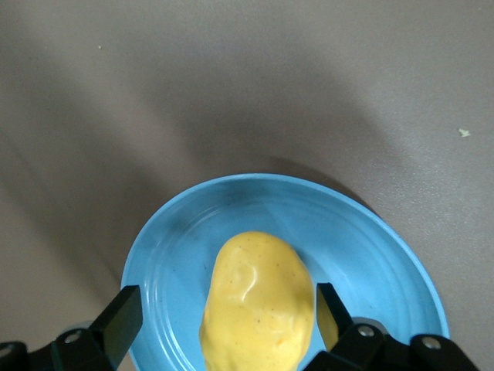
Q: I need the 3D location of the lumpy yellow potato in the camera's coordinate frame (x forward, y left, z up). What is it in cm?
A: (13.9, -0.4, -5.5)
